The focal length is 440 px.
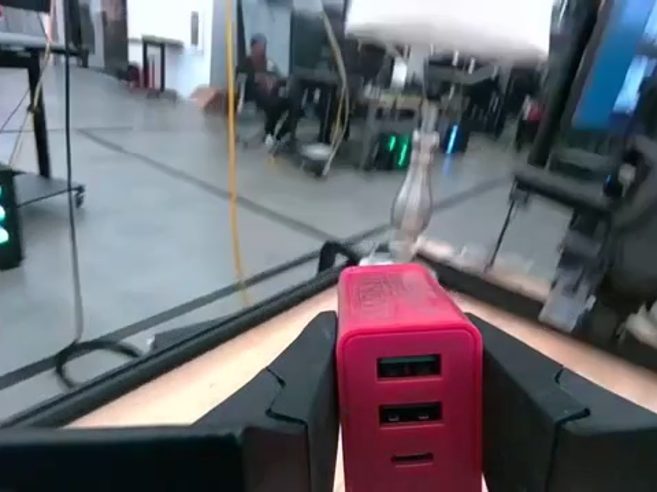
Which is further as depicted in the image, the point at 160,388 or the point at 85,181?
the point at 85,181

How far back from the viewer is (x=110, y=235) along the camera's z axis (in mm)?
2608

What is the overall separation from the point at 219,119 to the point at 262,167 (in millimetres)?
1857

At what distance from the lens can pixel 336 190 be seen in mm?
4093

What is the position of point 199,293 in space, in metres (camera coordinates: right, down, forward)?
(-0.619, 0.228, 2.175)

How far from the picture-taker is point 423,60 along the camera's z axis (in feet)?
1.860

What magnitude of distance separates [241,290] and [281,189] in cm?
178.7

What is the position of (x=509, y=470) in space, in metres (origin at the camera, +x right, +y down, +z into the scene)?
(0.032, 0.039, 0.075)

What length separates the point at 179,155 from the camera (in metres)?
4.426

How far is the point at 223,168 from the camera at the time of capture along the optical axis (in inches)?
165.67

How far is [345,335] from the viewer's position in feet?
0.269

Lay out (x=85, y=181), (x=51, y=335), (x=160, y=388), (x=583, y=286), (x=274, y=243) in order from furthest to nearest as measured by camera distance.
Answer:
(x=85, y=181)
(x=274, y=243)
(x=51, y=335)
(x=583, y=286)
(x=160, y=388)

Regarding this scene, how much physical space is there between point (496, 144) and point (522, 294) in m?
5.854

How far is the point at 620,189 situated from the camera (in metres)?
0.368

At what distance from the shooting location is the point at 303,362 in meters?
0.078

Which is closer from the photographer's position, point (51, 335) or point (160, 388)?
point (160, 388)

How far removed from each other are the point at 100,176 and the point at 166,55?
3.408 m

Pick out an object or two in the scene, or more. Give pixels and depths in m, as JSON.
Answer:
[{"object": "red charger-like cube", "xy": [407, 376], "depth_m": 0.082}]
